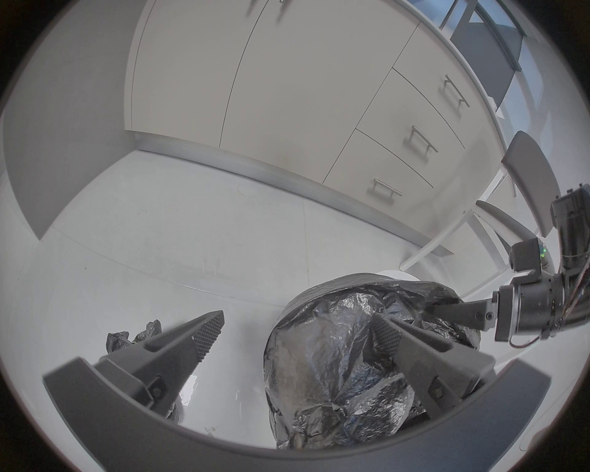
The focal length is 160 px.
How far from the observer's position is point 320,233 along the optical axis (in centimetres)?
55.3

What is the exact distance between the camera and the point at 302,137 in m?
0.438

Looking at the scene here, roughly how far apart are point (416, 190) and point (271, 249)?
628 millimetres

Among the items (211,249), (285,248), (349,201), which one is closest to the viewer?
(211,249)

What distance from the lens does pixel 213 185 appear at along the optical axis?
0.492 meters

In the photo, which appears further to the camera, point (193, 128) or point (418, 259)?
point (418, 259)

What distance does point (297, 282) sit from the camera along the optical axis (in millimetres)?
389

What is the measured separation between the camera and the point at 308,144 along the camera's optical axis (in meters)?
0.454

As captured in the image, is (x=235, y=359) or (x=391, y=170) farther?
(x=391, y=170)

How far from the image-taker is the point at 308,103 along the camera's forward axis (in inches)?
14.30

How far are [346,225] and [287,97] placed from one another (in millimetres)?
516

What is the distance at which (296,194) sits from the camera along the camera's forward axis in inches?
25.78

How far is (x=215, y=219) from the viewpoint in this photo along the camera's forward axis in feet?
1.338

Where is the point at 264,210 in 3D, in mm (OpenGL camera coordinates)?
(-97, 84, -510)

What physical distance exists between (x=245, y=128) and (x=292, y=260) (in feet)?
1.357

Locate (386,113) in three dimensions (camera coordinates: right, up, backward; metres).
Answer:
(0.277, 0.370, -0.362)

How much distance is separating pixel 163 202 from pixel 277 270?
37.2 centimetres

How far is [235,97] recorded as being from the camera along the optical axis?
1.121ft

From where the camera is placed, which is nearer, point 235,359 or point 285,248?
point 235,359

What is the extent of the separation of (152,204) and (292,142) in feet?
1.466

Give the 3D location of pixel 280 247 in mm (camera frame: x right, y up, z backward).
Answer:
(-38, -31, -438)

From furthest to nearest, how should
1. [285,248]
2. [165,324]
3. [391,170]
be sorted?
[391,170], [285,248], [165,324]
